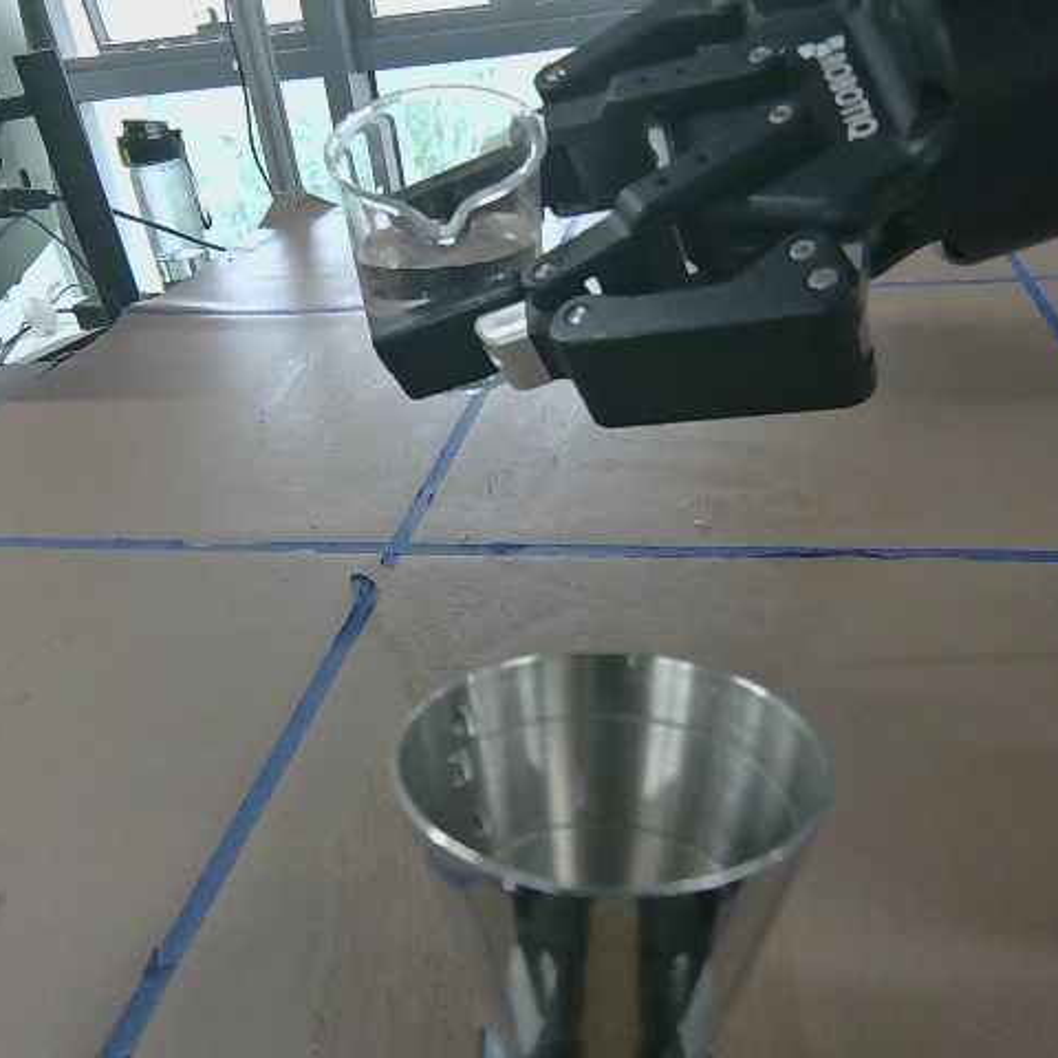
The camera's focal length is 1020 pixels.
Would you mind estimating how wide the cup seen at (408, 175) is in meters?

0.045 m

